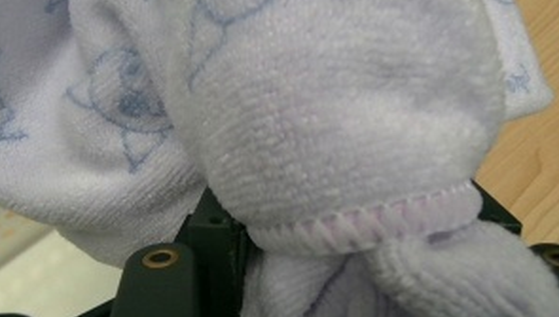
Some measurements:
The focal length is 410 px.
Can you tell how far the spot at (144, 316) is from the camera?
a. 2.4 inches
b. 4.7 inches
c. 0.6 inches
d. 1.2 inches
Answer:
a. 2.4 inches
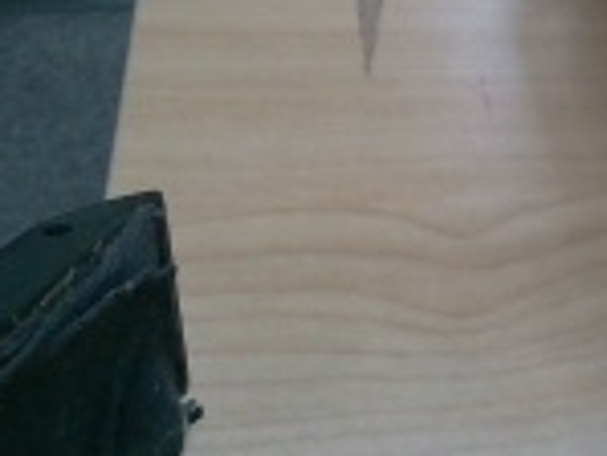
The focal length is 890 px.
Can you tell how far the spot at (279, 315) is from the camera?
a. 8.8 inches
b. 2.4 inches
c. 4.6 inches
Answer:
a. 8.8 inches
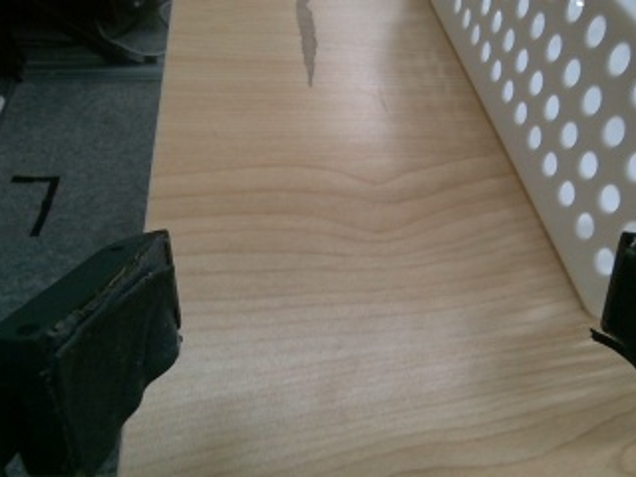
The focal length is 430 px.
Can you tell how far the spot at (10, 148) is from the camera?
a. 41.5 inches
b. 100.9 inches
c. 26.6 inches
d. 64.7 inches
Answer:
a. 41.5 inches
